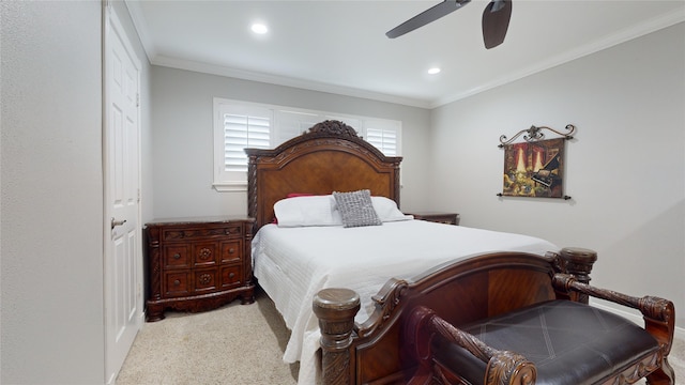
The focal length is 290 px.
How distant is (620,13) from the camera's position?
2.30 m

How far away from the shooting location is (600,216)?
276 centimetres

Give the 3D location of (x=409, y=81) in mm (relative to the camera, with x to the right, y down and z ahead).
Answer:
(882, -1461, 3777)

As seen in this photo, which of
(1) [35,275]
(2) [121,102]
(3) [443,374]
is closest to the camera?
(1) [35,275]

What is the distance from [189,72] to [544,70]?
3955 millimetres

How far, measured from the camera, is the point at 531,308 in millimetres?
1587

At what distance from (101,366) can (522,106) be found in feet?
14.3

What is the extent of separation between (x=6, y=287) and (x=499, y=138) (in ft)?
13.9

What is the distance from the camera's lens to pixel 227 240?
2799 millimetres

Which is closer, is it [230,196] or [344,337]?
[344,337]

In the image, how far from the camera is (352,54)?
9.82 feet

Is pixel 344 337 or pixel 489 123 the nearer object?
pixel 344 337

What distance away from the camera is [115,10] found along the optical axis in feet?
5.79

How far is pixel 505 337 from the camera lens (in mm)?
1294

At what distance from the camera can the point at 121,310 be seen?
1.82 meters

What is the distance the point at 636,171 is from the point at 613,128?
0.44 metres

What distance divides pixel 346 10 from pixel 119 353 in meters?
2.86

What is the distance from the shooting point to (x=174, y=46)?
9.24 ft

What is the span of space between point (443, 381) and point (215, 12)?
2.87 meters

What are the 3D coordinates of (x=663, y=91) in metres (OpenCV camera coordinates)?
(2.68, -0.84, 2.39)

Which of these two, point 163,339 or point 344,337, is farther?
point 163,339

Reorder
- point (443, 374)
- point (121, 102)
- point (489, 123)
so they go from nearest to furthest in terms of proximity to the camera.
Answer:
1. point (443, 374)
2. point (121, 102)
3. point (489, 123)

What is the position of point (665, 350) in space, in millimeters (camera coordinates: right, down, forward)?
(1574, 770, 1397)
